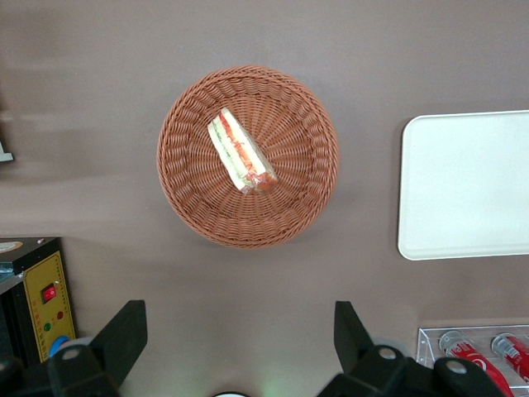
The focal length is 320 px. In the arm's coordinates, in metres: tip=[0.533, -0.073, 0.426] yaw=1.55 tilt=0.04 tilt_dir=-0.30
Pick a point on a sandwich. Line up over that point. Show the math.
Sandwich: at (239, 152)
Spot straight below the gripper: (261, 184)
Error right in the picture ≈ -0.028 m
Error up in the picture ≈ 0.062 m
Picture right, in the arm's axes = (cos(yaw), sin(yaw)) = (cos(1.55), sin(1.55)) = (0.021, 1.000)
Picture up, in the arm's axes = (-sin(yaw), cos(yaw)) = (-1.000, 0.021)
Move = error right * picture right + error up * picture up = -0.028 * (0.021, 1.000) + 0.062 * (-1.000, 0.021) = (-0.063, -0.027) m
Goal = tip + move = (0.533, -0.073) + (-0.063, -0.027) = (0.470, -0.100) m
Length of the move = sqrt((-0.063)^2 + (-0.027)^2) = 0.069 m
Already lined up (within 0.02 m)? 0.069 >= 0.02, so no
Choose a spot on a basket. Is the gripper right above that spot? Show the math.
Basket: at (305, 166)
Spot straight below the gripper: (261, 184)
Error right in the picture ≈ 0.078 m
Error up in the picture ≈ 0.032 m
Picture right, in the arm's axes = (cos(yaw), sin(yaw)) = (cos(1.55), sin(1.55)) = (0.021, 1.000)
Picture up, in the arm's axes = (-sin(yaw), cos(yaw)) = (-1.000, 0.021)
Move = error right * picture right + error up * picture up = 0.078 * (0.021, 1.000) + 0.032 * (-1.000, 0.021) = (-0.030, 0.079) m
Goal = tip + move = (0.533, -0.073) + (-0.030, 0.079) = (0.503, 0.006) m
Length of the move = sqrt((-0.030)^2 + 0.079^2) = 0.085 m
Lined up (within 0.02 m)? 0.085 >= 0.02, so no
